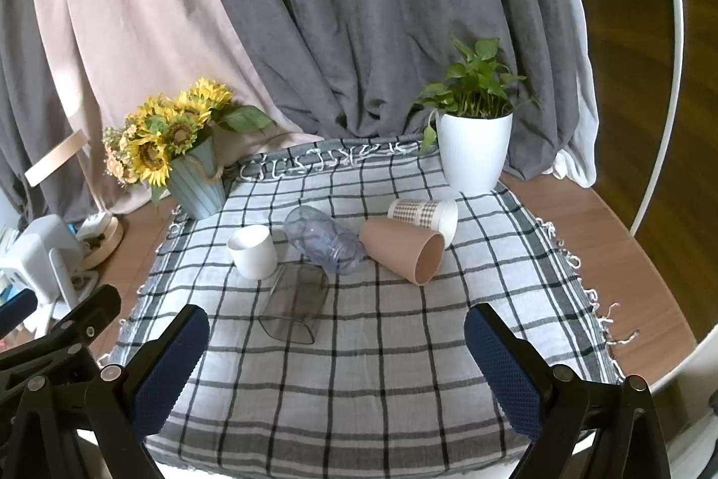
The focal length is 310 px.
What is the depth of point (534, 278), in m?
0.363
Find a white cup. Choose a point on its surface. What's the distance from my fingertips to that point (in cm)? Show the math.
Where the fingertips would meet: at (338, 302), depth ≈ 12.9 cm
White cup: at (251, 247), depth ≈ 42.2 cm
Forward = object depth - fingertip depth = 42.2 - 12.9 = 29.3 cm
Right of the fingertips ≈ -11.9 cm
Down from the fingertips ≈ 0.6 cm
Distance = sqrt(forward^2 + right^2 + down^2) = sqrt(29.3^2 + (-11.9)^2 + 0.6^2) = 31.6 cm
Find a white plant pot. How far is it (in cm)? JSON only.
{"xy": [473, 146], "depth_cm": 46.6}
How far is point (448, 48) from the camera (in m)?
0.521
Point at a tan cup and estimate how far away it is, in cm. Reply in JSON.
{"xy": [408, 249], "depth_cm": 38.0}
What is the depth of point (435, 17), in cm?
48.0
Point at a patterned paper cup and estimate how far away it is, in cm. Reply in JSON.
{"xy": [436, 214], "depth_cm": 41.7}
